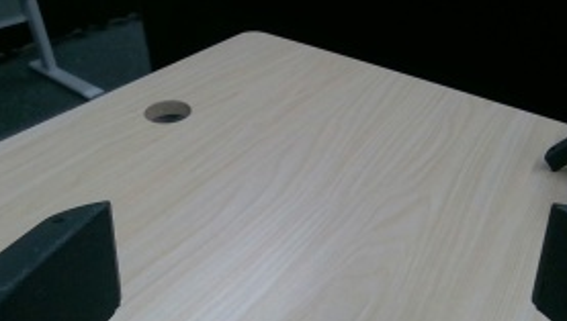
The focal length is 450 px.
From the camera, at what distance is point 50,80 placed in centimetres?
200.5

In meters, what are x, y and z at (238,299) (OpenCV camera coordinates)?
(-0.030, 0.093, 0.290)

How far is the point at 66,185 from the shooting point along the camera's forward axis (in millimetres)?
382

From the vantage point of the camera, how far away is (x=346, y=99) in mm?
517

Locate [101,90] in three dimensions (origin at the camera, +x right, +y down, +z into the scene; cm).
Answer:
(-76.7, -29.1, 189.4)

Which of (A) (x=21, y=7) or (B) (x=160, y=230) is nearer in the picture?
(B) (x=160, y=230)

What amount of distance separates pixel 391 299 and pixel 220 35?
1138mm

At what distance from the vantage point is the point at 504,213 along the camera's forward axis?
36.6 centimetres

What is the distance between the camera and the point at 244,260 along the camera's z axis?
1.041 ft

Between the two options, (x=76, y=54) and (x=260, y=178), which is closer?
(x=260, y=178)

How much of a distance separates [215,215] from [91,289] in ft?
0.911

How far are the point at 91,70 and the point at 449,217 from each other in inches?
82.83

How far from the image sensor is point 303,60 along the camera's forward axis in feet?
1.968

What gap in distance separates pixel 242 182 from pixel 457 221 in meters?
0.182

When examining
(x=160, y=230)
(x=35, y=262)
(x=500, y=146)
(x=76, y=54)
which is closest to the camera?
(x=35, y=262)

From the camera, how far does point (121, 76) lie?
2.085m

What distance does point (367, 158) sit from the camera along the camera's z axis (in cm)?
42.4

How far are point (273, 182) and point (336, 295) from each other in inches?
5.01

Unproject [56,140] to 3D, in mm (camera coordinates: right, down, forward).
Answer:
(-222, -20, 436)

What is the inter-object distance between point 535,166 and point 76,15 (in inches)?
99.55

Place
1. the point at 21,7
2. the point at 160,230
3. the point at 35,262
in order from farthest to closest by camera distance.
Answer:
the point at 21,7, the point at 160,230, the point at 35,262

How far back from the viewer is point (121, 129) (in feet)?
1.486

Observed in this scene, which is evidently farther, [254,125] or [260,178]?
[254,125]
